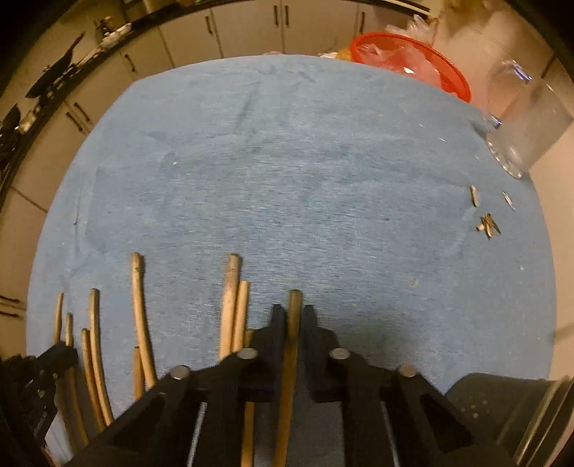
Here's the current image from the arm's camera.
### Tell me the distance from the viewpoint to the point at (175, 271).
about 13.4 centimeters

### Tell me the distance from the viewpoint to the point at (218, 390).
about 5.9 centimeters

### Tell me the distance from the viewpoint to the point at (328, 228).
about 14.0 centimeters

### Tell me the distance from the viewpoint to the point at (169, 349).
about 11.9 centimeters

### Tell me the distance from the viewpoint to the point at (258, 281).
about 13.1 centimeters

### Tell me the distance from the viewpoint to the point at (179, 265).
about 13.5 centimeters

